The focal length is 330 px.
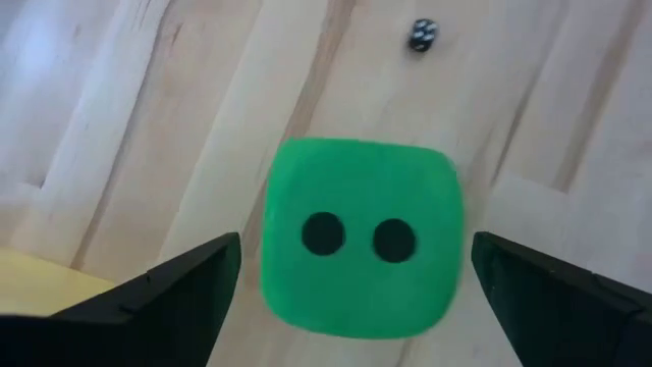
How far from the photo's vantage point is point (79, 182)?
0.683 ft

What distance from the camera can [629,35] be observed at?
0.20 meters

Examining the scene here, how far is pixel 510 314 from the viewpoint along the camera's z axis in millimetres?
88

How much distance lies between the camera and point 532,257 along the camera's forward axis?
0.09 metres

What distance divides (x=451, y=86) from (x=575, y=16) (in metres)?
0.09

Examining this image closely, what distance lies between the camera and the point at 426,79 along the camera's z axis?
0.666 ft

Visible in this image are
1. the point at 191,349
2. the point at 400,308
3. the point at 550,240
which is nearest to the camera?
the point at 191,349

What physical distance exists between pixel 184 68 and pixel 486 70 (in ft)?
0.62

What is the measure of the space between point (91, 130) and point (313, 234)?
0.580 feet

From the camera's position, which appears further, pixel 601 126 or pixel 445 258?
pixel 601 126

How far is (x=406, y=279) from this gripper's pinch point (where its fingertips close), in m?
0.03

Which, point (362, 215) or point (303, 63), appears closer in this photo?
point (362, 215)

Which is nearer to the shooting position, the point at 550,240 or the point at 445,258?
the point at 445,258

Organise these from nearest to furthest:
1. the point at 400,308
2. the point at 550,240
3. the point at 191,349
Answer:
the point at 191,349
the point at 400,308
the point at 550,240

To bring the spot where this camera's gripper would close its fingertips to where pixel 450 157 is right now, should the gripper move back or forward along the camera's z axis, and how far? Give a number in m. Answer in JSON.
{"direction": "forward", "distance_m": 0.092}

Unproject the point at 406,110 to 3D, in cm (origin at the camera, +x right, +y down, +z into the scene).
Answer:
(4.8, -4.7, 20.3)

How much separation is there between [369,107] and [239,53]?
88mm

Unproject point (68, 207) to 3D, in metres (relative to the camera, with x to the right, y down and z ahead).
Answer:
(-0.166, 0.013, 0.208)

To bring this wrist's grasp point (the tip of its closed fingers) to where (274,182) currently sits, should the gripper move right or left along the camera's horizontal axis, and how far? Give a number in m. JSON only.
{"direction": "left", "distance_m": 0.031}

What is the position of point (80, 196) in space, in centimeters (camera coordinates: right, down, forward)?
(-15.8, 0.6, 20.8)

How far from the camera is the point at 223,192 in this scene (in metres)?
0.20

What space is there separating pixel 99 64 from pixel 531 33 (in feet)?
0.90

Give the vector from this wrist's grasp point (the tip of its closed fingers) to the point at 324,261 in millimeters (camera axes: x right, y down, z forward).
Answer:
(-12, 9, 15)

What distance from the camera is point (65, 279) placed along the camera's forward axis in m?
0.20

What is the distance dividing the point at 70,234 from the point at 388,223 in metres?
0.20

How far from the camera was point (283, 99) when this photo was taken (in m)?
0.20

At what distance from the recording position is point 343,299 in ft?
0.41
